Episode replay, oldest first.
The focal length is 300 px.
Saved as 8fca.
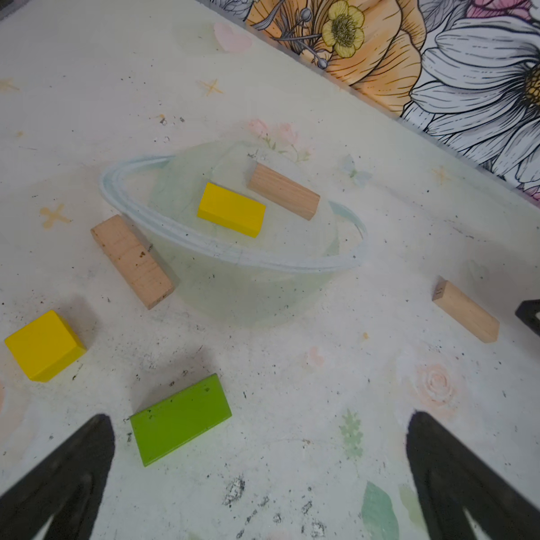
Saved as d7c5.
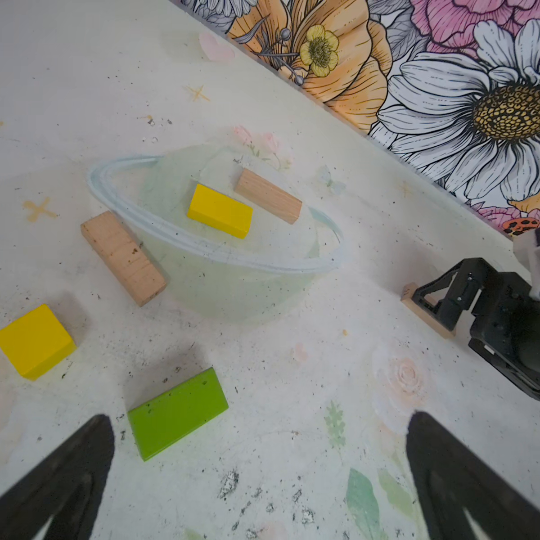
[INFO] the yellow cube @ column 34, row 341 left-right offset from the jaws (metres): 0.137 to the left
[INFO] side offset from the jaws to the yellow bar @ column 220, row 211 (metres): 0.038 to the left
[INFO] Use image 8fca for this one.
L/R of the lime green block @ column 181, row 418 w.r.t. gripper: left
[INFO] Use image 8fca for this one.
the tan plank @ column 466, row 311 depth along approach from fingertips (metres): 0.210
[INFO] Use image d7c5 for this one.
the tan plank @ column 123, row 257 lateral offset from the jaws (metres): 0.107 to the left
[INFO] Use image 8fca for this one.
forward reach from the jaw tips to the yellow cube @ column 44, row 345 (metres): 0.090
